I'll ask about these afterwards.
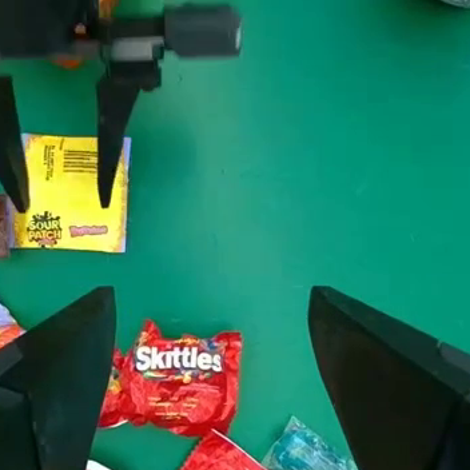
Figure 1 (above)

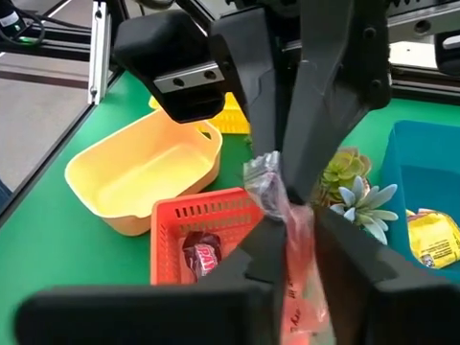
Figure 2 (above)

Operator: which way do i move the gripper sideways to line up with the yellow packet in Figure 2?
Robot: right
